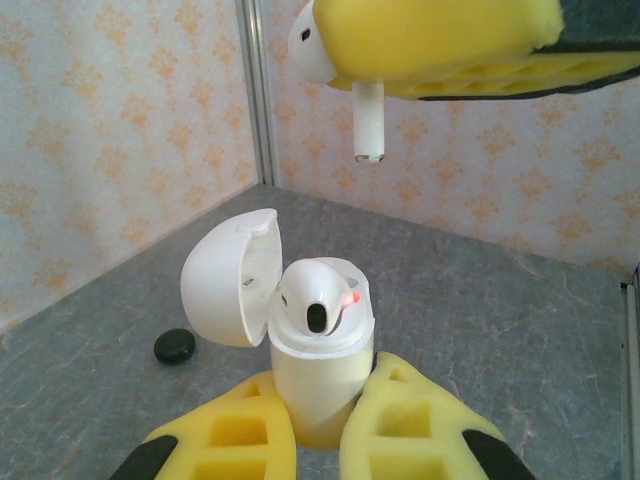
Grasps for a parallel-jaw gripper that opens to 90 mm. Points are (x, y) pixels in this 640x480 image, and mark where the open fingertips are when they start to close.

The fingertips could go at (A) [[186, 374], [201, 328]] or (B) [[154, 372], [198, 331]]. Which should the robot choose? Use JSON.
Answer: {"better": "B", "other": "slips"}

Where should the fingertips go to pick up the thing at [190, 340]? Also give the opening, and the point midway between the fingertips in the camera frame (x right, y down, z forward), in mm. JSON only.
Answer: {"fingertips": [[147, 361], [203, 339]], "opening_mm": 69, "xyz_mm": [-174, 137, 491]}

